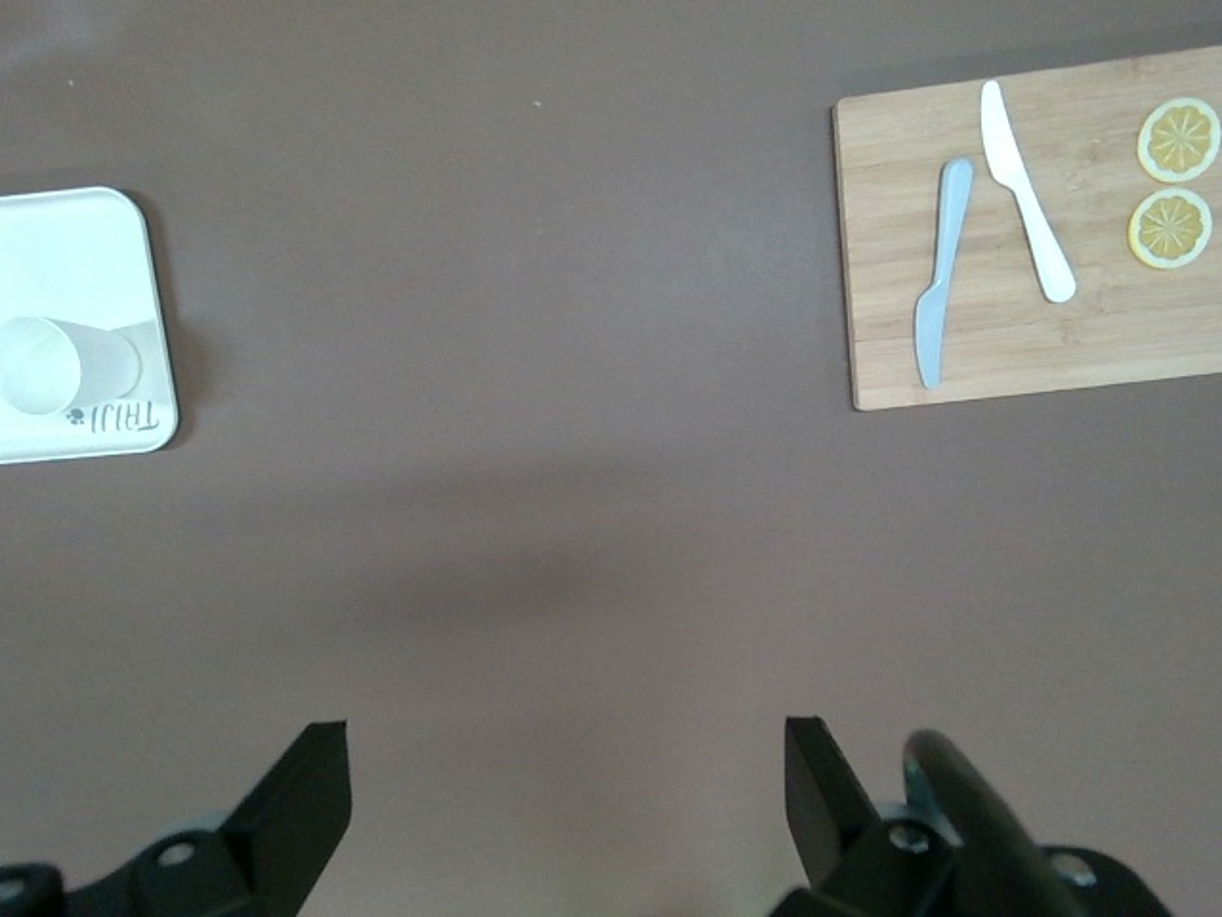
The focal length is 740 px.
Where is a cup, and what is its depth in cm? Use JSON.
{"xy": [58, 363], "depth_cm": 56.1}
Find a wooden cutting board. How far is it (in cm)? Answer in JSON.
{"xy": [1138, 323], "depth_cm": 57.2}
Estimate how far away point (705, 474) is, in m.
0.620
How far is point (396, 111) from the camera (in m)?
0.590
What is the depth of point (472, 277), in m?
0.606
